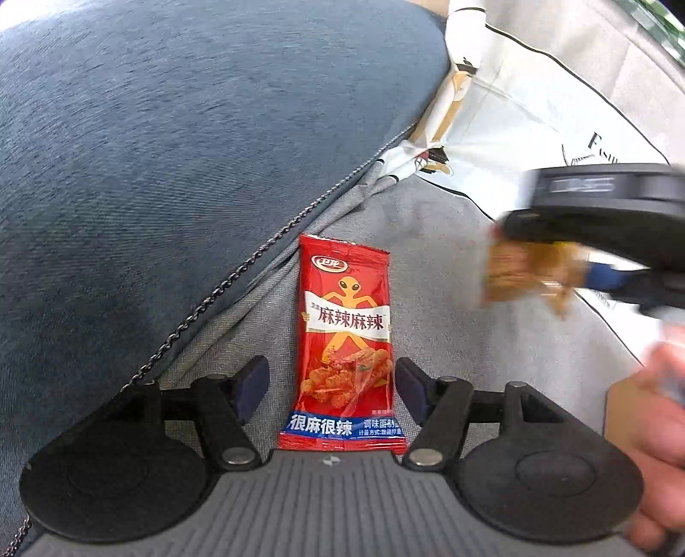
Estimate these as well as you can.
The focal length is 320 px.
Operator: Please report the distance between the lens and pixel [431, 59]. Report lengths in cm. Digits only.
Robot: 23.8
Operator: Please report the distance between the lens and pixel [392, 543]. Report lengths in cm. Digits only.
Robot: 3.8
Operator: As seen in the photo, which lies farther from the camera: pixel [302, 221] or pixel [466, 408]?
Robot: pixel [302, 221]
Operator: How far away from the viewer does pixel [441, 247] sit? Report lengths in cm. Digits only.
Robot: 25.9
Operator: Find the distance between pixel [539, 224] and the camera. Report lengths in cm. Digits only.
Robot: 11.7
